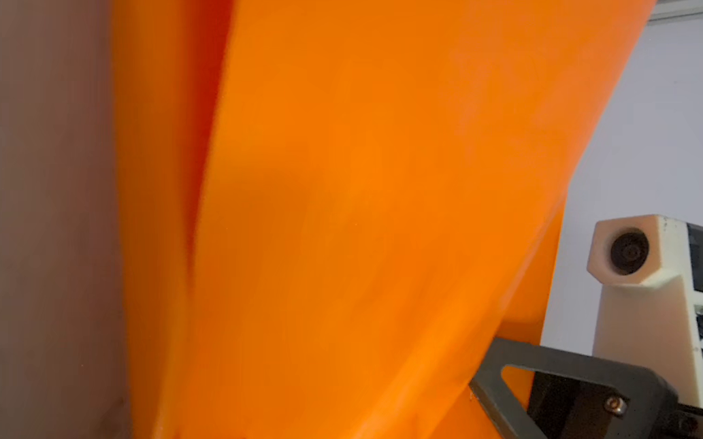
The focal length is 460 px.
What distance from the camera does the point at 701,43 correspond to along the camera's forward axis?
56.8 cm

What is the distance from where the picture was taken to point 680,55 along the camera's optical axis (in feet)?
1.886

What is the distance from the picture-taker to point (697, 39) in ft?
1.870

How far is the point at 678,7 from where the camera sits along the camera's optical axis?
22.12 inches

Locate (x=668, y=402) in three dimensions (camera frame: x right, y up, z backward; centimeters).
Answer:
(12.2, -6.8, -19.9)

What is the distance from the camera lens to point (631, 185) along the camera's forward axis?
58.9 cm

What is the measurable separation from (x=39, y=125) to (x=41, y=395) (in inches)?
1.23

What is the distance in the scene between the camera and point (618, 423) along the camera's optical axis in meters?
0.190

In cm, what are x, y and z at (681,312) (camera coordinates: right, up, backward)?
(13.7, -3.9, -22.0)

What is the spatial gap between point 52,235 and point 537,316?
19.1 cm

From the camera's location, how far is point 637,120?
23.20 inches

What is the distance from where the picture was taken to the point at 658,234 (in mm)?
224

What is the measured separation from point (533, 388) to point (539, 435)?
0.113 feet

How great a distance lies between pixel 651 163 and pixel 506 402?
498 millimetres

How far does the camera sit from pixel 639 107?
58.9 centimetres

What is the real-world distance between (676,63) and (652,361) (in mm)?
461

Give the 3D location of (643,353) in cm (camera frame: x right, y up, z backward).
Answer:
(12.8, -5.8, -22.7)
